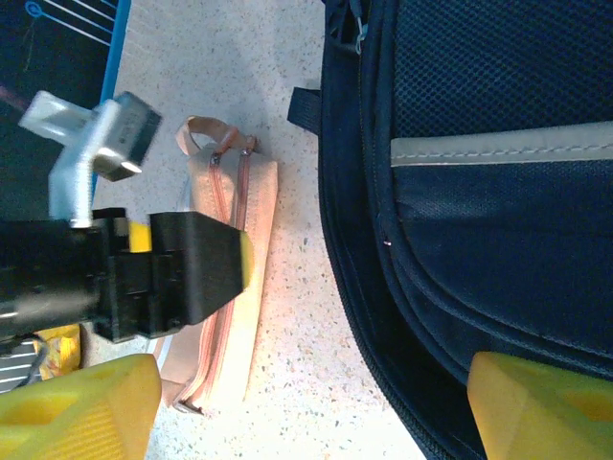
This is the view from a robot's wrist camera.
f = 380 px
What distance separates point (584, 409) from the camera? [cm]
7.1
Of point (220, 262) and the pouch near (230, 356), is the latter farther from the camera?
yes
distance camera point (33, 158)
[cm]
52.2
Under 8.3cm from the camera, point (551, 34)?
no
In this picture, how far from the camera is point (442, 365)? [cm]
13.0
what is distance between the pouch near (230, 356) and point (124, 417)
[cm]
22.7
